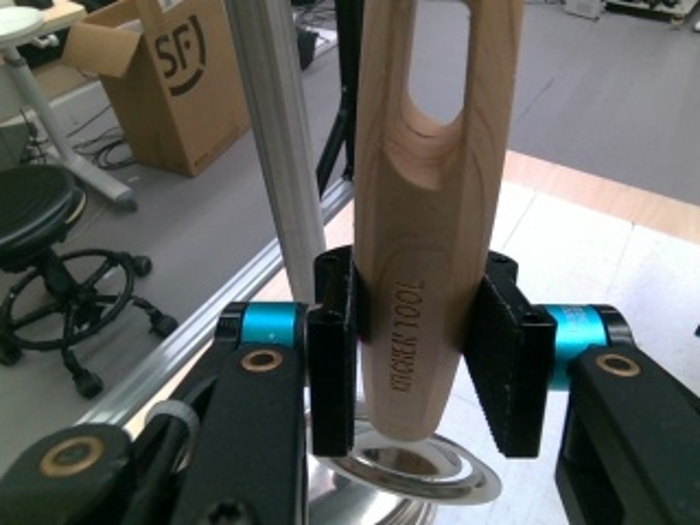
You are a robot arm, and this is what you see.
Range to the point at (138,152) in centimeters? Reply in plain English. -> 177 cm.
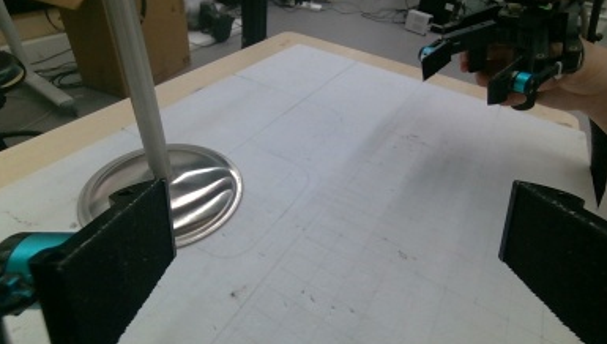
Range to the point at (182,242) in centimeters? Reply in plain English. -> 28 cm.
